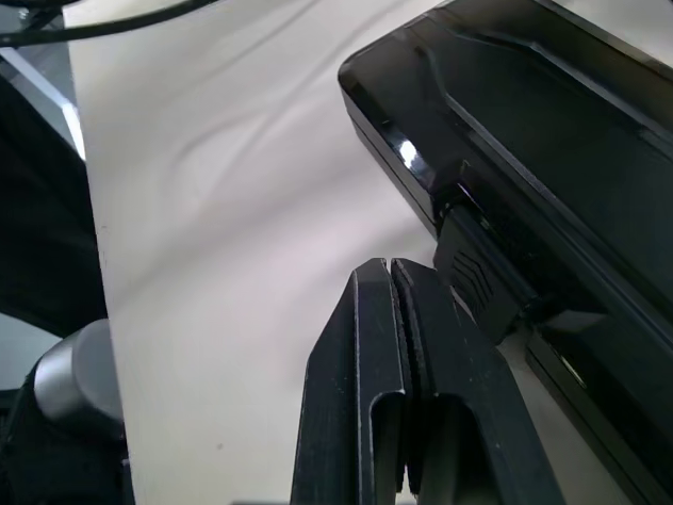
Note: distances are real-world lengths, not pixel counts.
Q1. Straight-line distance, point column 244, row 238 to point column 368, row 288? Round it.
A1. 9 centimeters.

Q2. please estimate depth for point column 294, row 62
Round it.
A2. 21 centimeters.

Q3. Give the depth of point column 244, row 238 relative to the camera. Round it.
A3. 16 centimeters.

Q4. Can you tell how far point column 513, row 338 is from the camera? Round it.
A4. 9 centimeters.

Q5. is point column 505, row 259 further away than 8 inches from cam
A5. No.

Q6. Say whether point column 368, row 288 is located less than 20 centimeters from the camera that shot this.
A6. Yes.

